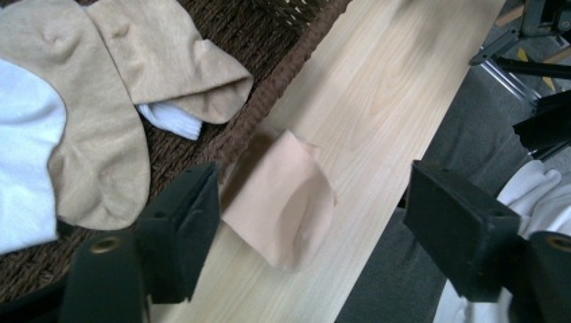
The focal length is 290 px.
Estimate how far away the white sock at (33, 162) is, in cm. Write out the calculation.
Physical size ≈ 11.1 cm
Opposite edges: (33, 74), (33, 245)
Size in pixels = 245 − 74 = 171 px
Depth = focal length × physical size ÷ size in pixels = 290 × 11.1 ÷ 171 = 18.8 cm
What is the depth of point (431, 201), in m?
0.09
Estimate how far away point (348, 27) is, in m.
0.29
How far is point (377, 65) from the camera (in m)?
0.30
